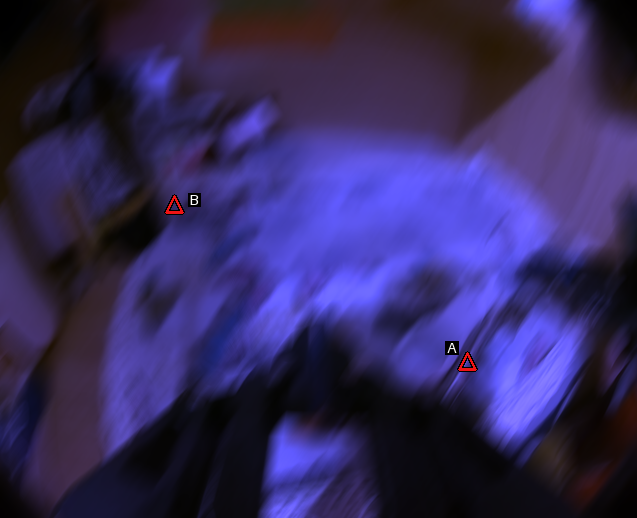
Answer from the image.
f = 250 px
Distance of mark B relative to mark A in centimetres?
~33.8cm
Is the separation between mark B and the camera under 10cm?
no
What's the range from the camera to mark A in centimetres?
~13.3cm
